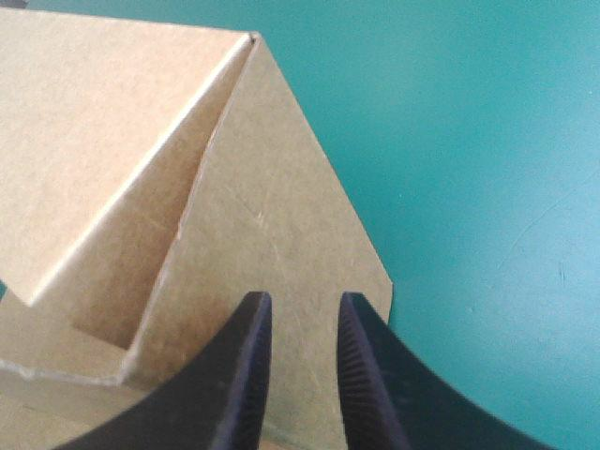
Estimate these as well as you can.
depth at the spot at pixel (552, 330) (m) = 0.222
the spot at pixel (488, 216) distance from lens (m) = 0.253
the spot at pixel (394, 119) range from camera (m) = 0.304
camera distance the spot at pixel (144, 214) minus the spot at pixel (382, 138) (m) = -0.196
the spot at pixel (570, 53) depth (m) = 0.260
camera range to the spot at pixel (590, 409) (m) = 0.206
